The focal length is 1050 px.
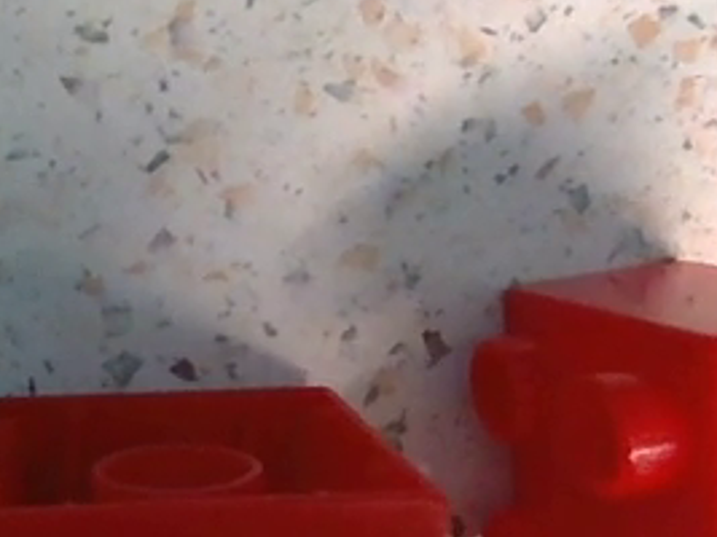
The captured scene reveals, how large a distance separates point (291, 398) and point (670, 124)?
0.150 ft

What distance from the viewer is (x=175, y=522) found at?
0.062 m

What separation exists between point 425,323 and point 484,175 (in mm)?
15

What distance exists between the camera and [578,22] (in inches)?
4.08

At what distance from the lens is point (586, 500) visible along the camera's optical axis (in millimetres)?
89

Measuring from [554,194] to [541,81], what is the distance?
11mm

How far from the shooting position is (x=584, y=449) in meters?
0.083

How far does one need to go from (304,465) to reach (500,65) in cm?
4.1

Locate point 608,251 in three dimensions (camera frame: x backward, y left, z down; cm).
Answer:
(-10.7, -2.4, -0.1)

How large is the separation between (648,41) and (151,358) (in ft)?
0.182

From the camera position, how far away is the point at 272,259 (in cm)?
9.6

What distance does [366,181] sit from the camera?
98 millimetres

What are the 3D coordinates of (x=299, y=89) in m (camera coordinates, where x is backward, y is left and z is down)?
(-0.095, 0.006, -0.016)

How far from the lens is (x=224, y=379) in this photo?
95mm

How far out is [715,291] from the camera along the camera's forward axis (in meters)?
0.093

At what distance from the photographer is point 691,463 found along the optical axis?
0.078 metres

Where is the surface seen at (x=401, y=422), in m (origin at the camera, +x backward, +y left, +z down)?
(-0.102, -0.004, 0.015)
